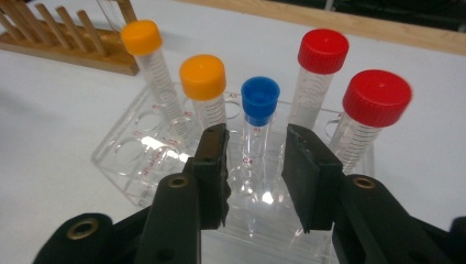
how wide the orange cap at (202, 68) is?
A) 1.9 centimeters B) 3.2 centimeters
A

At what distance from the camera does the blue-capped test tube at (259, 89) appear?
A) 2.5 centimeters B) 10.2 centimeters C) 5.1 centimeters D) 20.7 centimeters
B

